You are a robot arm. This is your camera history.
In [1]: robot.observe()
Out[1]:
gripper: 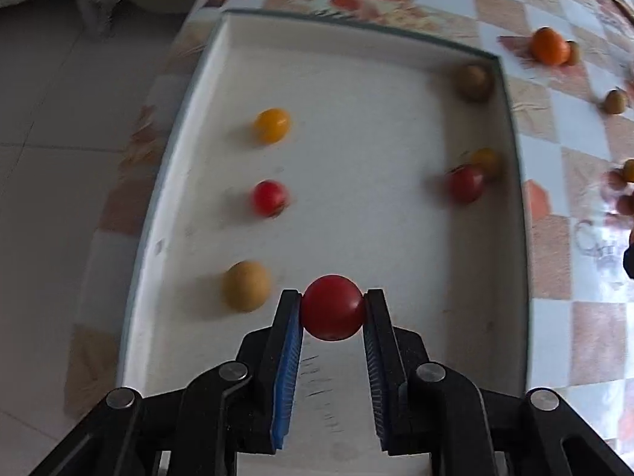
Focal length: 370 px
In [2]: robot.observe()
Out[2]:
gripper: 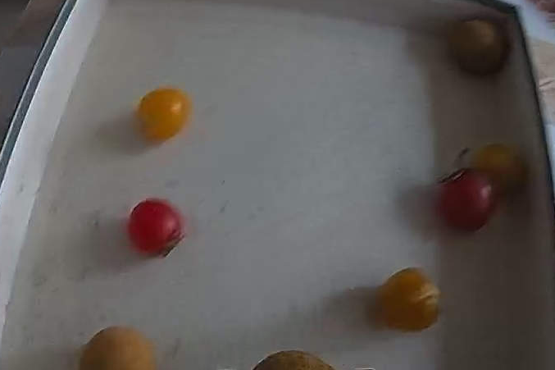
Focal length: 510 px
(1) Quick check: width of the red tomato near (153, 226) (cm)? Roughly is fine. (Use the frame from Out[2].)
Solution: 2 centimetres
